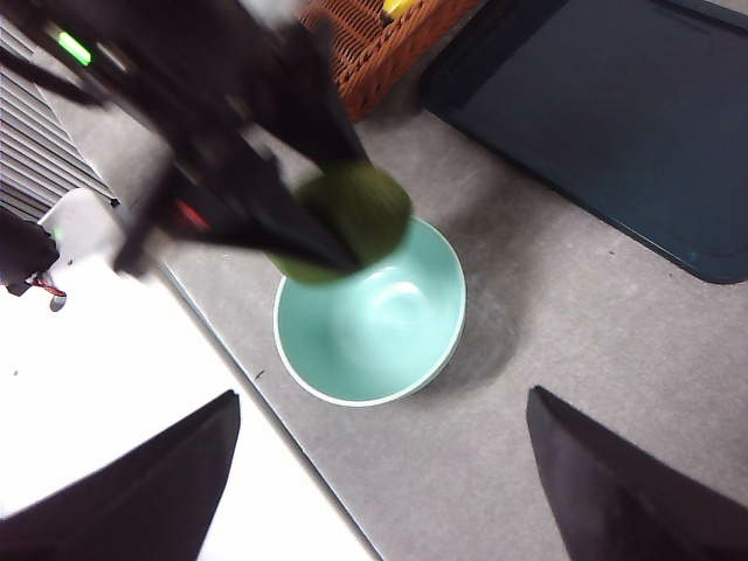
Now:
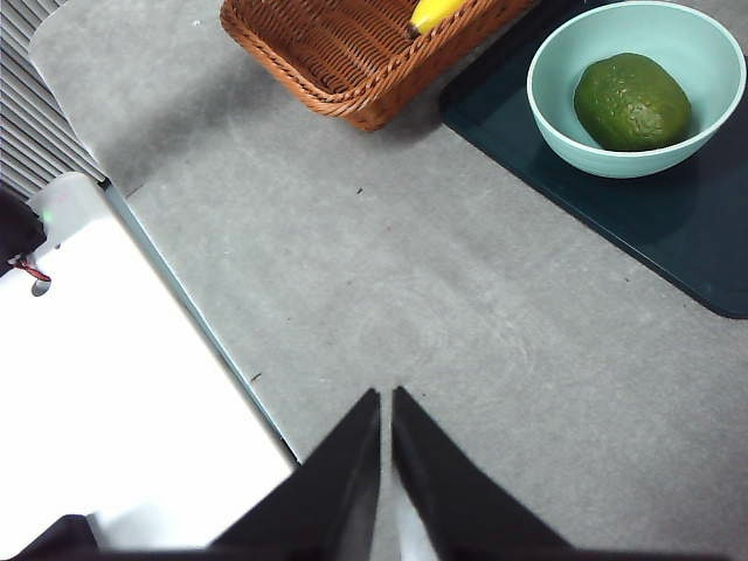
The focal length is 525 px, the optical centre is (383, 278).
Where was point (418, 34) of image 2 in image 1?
[390, 21]
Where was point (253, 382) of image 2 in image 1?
[257, 380]
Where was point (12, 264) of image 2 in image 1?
[29, 283]
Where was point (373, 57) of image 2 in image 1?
[351, 48]
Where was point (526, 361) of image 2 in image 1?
[515, 342]
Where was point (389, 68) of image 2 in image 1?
[361, 60]
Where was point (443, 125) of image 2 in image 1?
[424, 111]
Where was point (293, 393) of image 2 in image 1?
[295, 387]
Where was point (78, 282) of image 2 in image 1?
[92, 295]
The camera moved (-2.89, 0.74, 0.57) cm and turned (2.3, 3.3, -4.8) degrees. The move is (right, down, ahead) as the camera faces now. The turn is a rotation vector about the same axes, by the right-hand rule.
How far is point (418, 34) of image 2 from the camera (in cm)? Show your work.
Match in image 1: (390, 21)
Lens distortion: small
Without the rotation = (390, 21) rotated by (-2.3, -3.3, 4.8) degrees = (380, 47)
Parallax in x = 380 − 418 = -38 px
Pixels from centre = 380 − 383 = -3 px
Depth = (focal length × move right − pixels from centre × move ahead) ÷ parallax = (525 × (-2.89) − (-3) × 0.57) ÷ (-38) = (-1517.25 − (-1.71)) ÷ (-38) = -1515.54 ÷ (-38) = 39.9 cm
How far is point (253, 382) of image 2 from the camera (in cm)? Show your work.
Match in image 1: (257, 380)
Lens distortion: small
Without the rotation = (257, 380) rotated by (-2.3, -3.3, 4.8) degrees = (214, 391)
Parallax in x = 214 − 253 = -39 px
Pixels from centre = 214 − 383 = -169 px
Depth = (focal length × move right − pixels from centre × move ahead) ÷ parallax = (525 × (-2.89) − (-169) × 0.57) ÷ (-39) = (-1517.25 − (-96.33)) ÷ (-39) = -1420.92 ÷ (-39) = 36.4 cm
